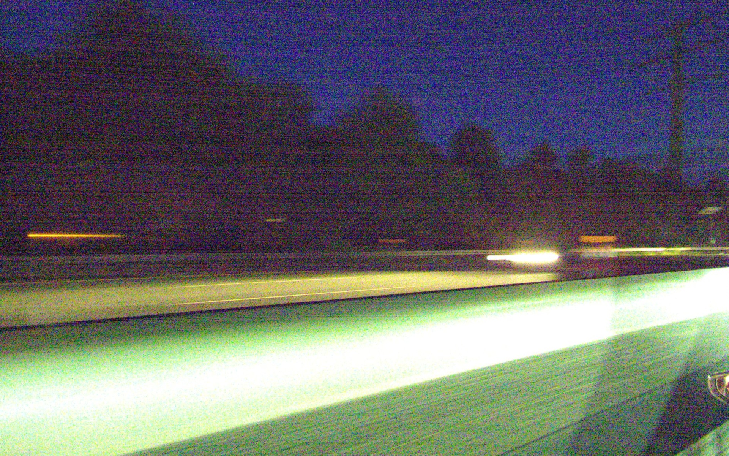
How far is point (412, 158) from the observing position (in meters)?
28.9

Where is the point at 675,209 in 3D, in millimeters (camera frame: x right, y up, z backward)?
(48766, 3288, -59182)

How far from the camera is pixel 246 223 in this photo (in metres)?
22.3

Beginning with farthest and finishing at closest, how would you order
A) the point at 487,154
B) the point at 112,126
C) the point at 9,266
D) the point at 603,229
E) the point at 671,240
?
the point at 671,240 > the point at 603,229 > the point at 487,154 > the point at 112,126 > the point at 9,266

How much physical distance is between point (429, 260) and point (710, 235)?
69341 millimetres

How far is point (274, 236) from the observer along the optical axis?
2223 cm

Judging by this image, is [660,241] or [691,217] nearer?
[660,241]

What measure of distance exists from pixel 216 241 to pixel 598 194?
163ft

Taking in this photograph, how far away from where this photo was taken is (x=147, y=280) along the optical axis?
1330 centimetres

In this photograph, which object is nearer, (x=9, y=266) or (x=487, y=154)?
(x=9, y=266)

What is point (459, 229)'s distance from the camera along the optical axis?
3108cm

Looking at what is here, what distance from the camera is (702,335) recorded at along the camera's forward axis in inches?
222

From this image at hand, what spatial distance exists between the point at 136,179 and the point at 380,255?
49.9ft

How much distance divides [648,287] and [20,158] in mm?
27754

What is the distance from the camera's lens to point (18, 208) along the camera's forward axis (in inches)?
739

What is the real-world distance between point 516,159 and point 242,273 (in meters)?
53.3

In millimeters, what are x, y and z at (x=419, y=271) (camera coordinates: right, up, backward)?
(2401, -1786, -17299)

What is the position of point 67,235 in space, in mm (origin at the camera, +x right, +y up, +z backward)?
(-15109, -248, -18803)

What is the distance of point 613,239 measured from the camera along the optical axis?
144 ft

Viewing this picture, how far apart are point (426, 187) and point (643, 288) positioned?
895 inches

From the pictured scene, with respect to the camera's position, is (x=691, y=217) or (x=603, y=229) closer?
(x=603, y=229)

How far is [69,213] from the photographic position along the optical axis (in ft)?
63.7

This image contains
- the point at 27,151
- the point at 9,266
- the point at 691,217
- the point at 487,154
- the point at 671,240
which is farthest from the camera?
the point at 691,217
